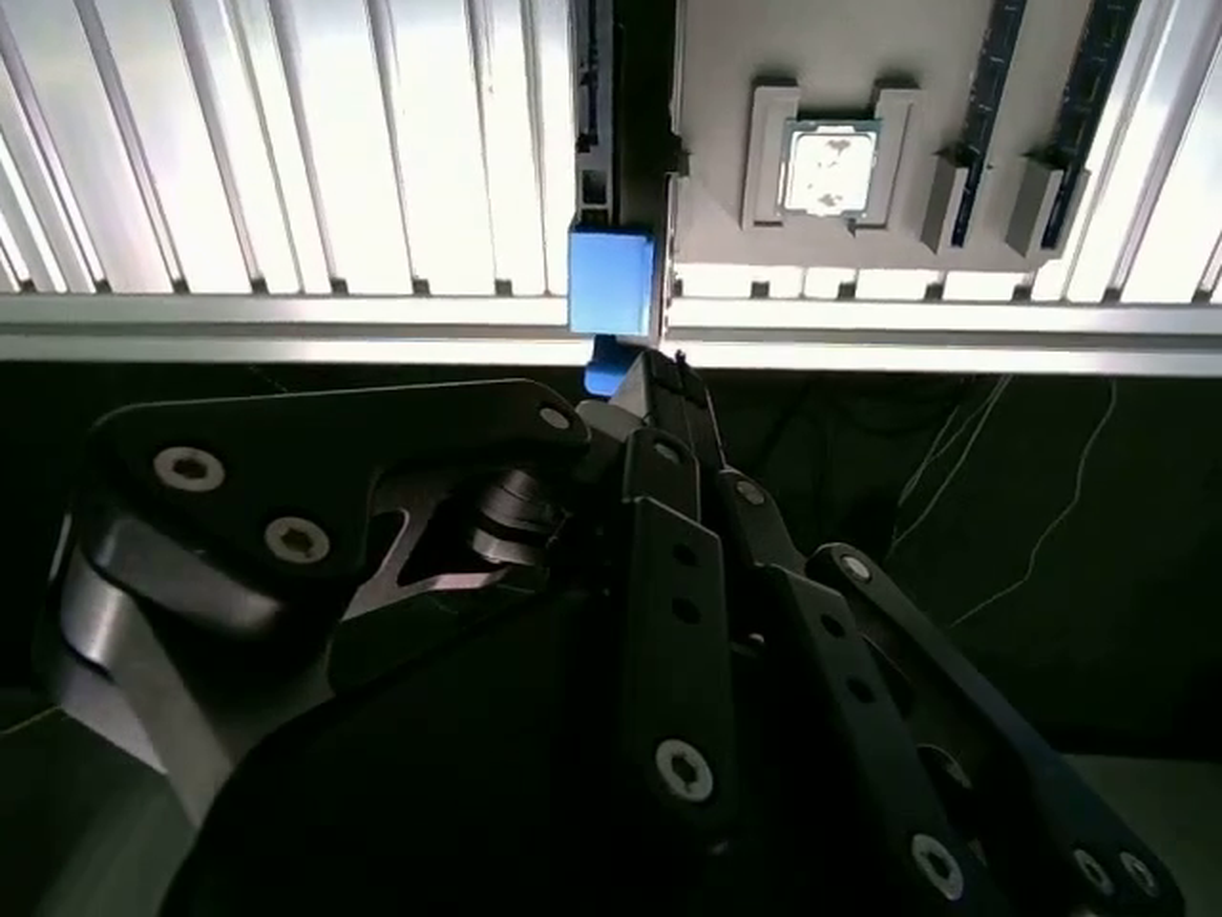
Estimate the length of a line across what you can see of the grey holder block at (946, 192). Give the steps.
Actual size ~ 3.4 cm
Endpoints: (934, 250), (953, 162)
Size in pixels = sqrt((953 - 934)**2 + (250 - 162)**2) = 90 px
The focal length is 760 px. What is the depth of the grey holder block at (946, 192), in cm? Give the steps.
Depth = focal length * actual size / size in pixels = 760 * 3.4 / 90 = 28.7 cm
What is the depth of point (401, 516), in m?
0.10
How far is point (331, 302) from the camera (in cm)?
36.3
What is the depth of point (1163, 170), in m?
0.31
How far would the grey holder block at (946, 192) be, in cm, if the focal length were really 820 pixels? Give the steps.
Depth = focal length * actual size / size in pixels = 820 * 3.4 / 90 = 31.0 cm
